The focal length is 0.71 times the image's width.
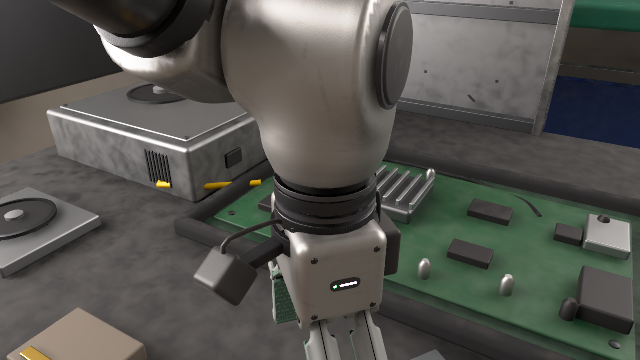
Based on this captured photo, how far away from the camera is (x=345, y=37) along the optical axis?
201 millimetres

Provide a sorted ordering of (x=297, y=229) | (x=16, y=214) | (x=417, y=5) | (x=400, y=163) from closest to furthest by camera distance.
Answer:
(x=297, y=229) → (x=16, y=214) → (x=400, y=163) → (x=417, y=5)

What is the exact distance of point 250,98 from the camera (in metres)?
0.239

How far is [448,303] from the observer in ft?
2.649

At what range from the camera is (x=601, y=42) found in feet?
7.890

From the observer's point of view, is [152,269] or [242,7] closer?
[242,7]

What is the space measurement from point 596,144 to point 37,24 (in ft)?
6.891

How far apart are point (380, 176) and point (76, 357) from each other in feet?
2.406

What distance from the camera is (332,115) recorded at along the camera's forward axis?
0.726 feet

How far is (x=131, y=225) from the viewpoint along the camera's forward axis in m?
1.046

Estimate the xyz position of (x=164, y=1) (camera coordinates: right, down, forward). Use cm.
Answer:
(-6.6, -7.6, 19.5)

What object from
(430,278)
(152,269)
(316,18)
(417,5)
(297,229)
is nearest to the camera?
(316,18)

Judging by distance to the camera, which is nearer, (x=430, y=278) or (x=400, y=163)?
(x=430, y=278)

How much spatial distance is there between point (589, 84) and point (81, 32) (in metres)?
2.268

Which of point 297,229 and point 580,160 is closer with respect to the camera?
point 297,229

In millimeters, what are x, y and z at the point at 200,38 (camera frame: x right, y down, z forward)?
(-57, -67, 219)

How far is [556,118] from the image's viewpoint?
2.209 metres

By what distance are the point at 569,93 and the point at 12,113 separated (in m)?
2.950

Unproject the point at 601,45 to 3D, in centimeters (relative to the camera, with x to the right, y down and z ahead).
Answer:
(147.7, -70.6, 241.0)

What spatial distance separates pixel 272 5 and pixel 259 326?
2.148 ft

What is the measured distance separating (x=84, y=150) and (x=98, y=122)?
12.1 cm

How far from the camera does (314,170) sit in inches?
9.47

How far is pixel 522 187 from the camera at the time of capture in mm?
1169
